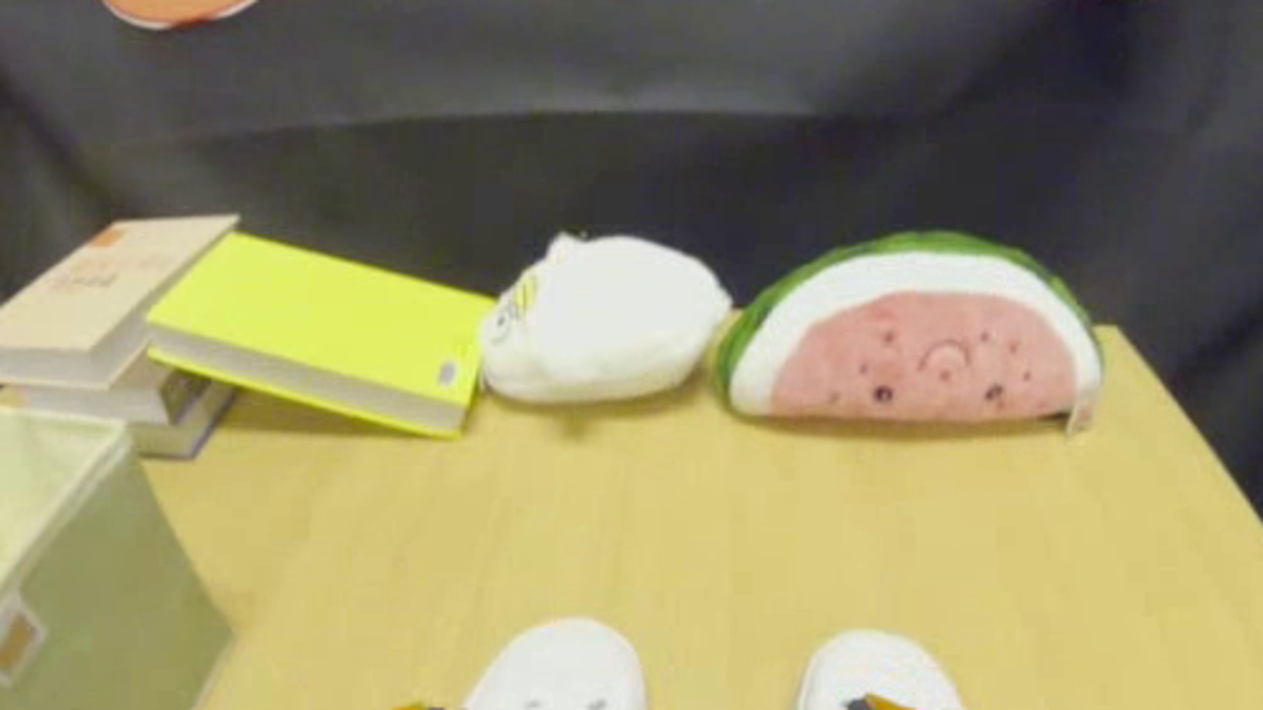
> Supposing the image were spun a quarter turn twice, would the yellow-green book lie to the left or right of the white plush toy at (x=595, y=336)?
right
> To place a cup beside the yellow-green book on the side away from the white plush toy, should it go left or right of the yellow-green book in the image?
left
